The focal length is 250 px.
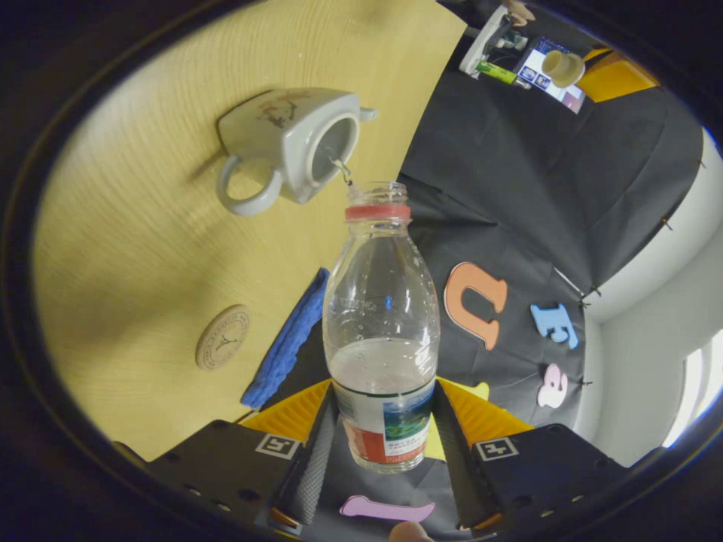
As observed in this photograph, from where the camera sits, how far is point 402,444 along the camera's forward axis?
0.099m

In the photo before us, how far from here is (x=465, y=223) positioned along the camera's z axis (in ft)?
3.480

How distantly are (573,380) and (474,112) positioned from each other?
1577 millimetres

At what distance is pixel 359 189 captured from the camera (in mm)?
108

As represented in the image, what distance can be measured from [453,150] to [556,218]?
67.7cm

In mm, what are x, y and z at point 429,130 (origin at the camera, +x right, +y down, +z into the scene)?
(274, -700, 855)

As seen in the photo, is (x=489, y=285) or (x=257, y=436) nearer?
(x=257, y=436)

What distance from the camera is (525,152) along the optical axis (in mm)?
719

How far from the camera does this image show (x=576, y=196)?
28.19 inches

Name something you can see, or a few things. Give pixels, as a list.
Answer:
- round coaster (223, 336)
- wooden table (148, 226)
- round tan lid (562, 68)
- open white teapot (291, 136)
- clear water bottle (382, 317)

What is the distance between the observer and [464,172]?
38.02 inches

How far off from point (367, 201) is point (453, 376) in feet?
2.458

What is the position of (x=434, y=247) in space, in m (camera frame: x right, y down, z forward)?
(0.283, -0.106, 0.901)

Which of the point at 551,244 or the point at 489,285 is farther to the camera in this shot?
the point at 551,244

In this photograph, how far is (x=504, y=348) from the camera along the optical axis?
0.768 metres

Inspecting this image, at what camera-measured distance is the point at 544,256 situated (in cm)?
113.4

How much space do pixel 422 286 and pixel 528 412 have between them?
1.049 meters

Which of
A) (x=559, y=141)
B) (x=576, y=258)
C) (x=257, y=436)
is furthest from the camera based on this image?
(x=576, y=258)
